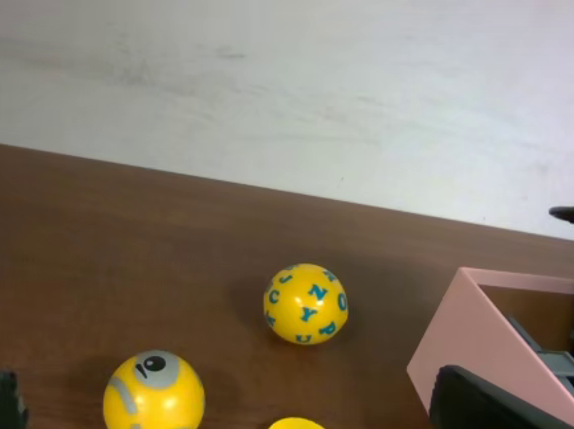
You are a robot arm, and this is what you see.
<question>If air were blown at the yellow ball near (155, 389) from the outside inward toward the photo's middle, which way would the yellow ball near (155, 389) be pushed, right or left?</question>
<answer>Right.</answer>
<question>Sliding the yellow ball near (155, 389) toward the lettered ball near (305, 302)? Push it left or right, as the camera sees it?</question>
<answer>Right.</answer>
